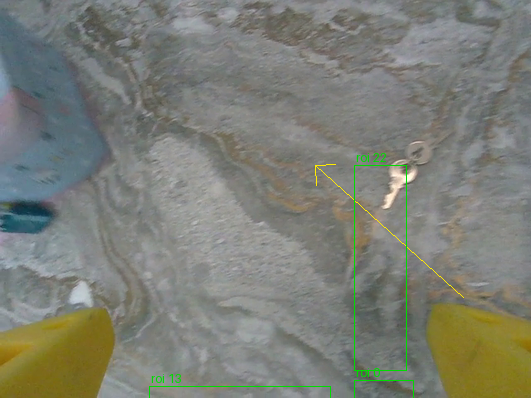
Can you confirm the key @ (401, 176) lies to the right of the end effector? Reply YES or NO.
YES
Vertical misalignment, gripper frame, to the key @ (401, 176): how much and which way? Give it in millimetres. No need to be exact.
up: 5 mm
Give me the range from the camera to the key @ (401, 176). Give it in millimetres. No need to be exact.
186 mm
